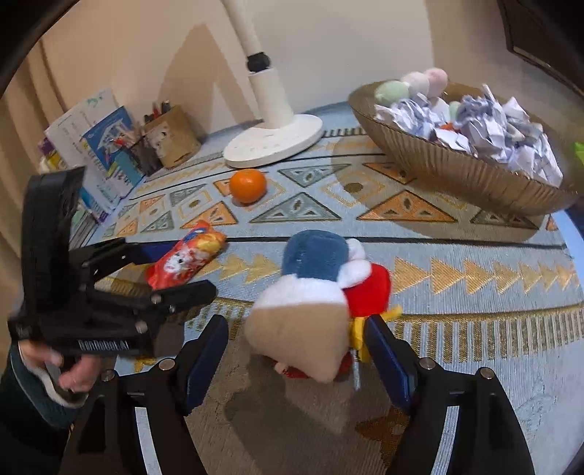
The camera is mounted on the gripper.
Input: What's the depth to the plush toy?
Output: Approximately 12.8 cm.
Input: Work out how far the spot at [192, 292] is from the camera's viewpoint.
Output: Approximately 16.5 cm.
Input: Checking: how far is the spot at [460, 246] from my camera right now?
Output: That's 14.1 cm.
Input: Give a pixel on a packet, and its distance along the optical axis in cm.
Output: [186, 256], 19.4 cm
